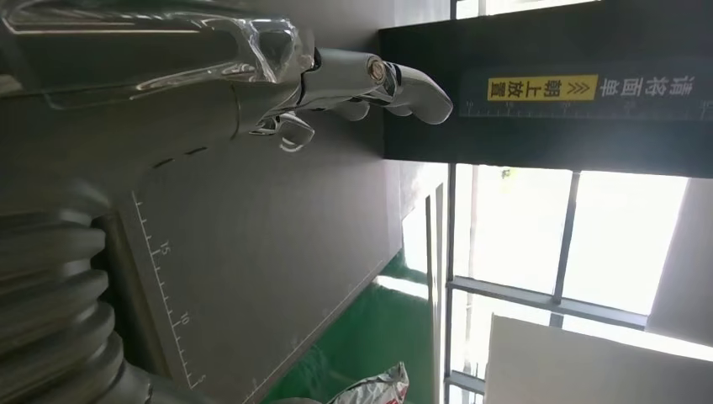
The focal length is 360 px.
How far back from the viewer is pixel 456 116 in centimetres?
40.6
